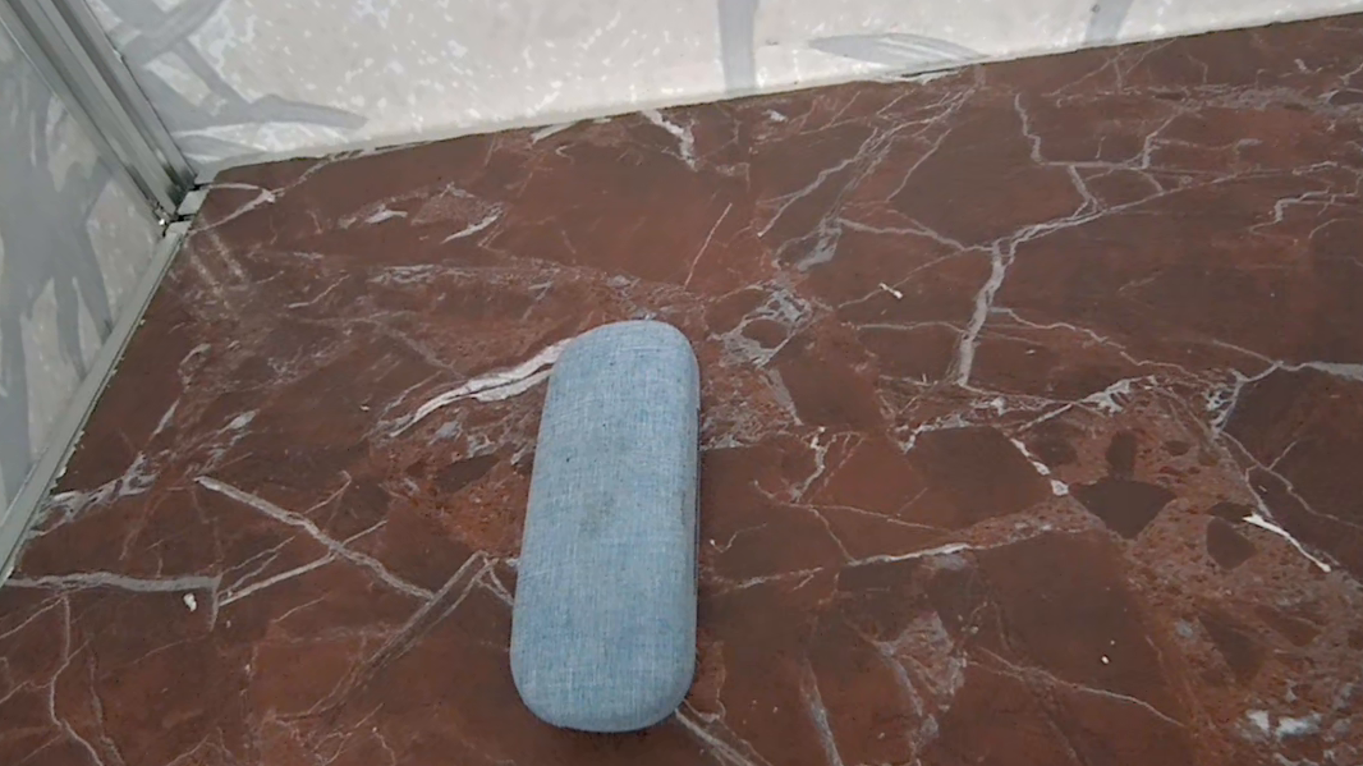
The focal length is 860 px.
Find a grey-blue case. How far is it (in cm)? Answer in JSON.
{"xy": [607, 530], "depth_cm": 29.4}
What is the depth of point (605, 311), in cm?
41.2
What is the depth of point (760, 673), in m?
0.294
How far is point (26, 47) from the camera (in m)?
0.501
